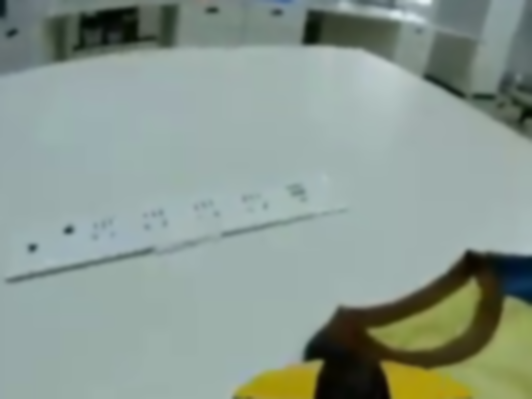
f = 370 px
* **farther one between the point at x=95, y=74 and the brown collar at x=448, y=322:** point at x=95, y=74
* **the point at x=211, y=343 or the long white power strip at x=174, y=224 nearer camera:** point at x=211, y=343
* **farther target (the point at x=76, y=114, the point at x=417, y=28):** point at x=417, y=28
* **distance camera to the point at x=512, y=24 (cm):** 301.9
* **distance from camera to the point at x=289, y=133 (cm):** 41.7
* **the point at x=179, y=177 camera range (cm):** 32.6
